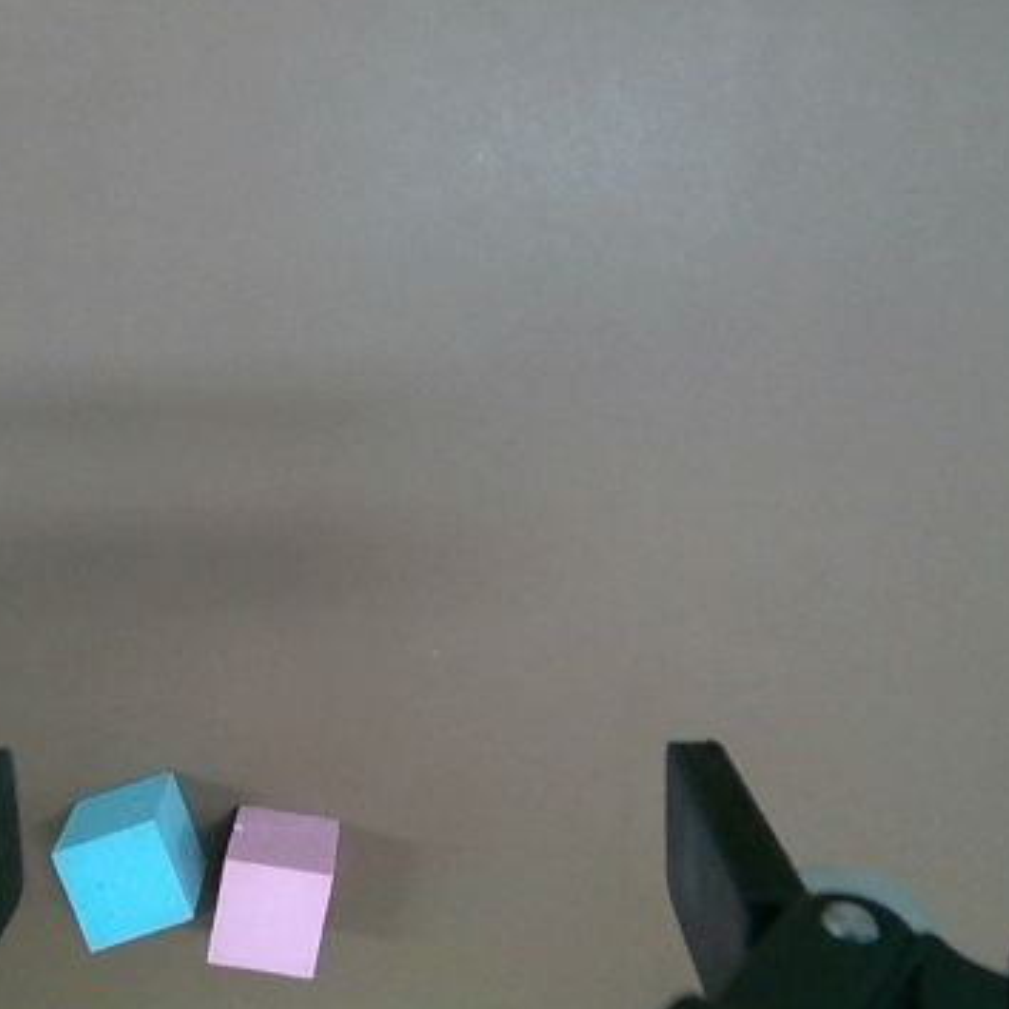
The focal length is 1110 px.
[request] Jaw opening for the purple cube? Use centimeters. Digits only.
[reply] 5.7
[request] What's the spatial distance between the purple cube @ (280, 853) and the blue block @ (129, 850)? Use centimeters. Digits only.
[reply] 8.1
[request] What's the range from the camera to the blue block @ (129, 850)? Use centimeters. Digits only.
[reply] 58.5
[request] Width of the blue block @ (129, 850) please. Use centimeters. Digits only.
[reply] 7.3
